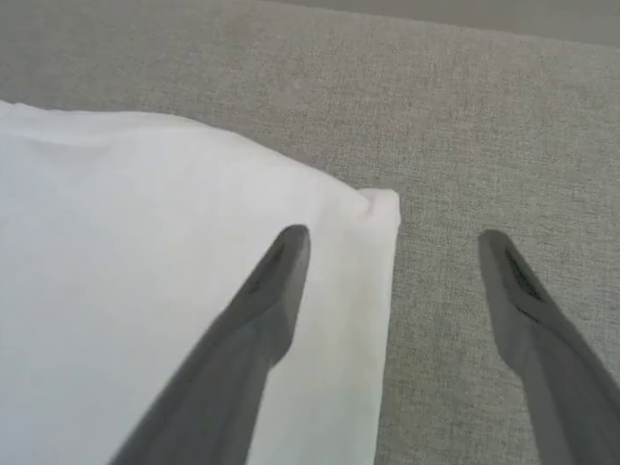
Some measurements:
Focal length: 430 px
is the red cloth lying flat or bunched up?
the cloth is white, not red
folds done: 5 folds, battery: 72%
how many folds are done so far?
5 folds
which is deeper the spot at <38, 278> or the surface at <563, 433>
spot at <38, 278>
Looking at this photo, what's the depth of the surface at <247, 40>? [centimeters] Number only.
21.6
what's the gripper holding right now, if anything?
nothing, the jaws are open
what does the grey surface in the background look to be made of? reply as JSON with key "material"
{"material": "woven fabric"}
